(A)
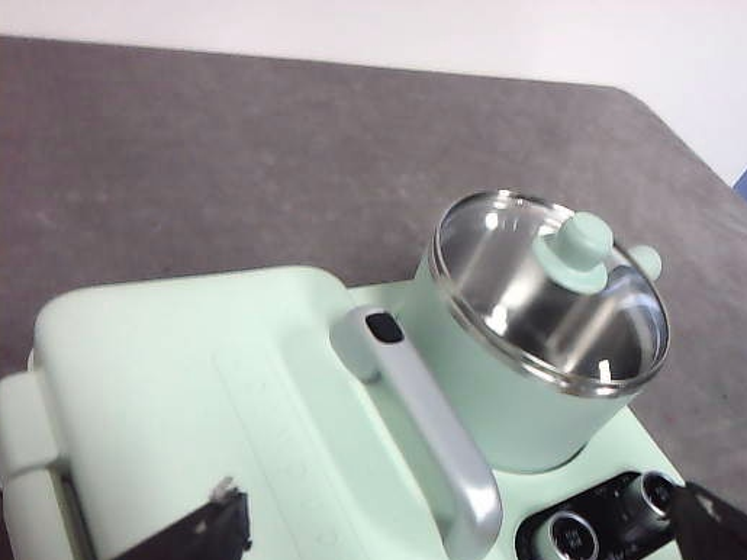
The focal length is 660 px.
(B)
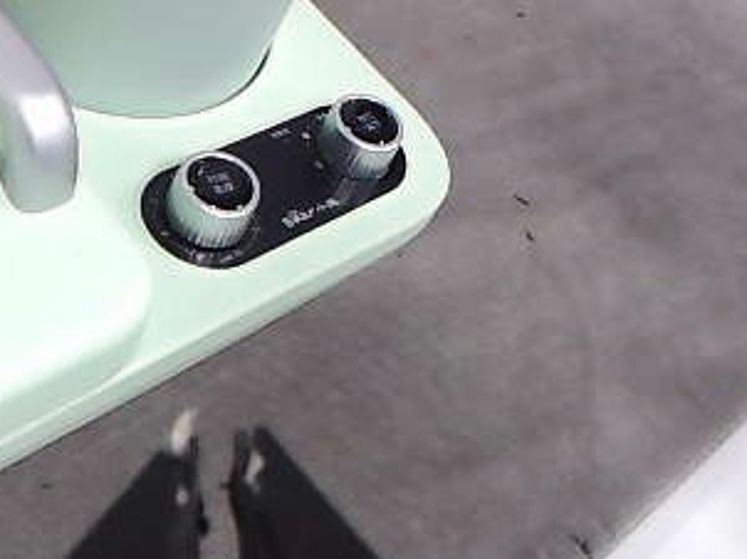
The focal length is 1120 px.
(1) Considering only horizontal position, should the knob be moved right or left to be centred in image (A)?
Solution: Left
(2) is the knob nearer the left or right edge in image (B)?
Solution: Left
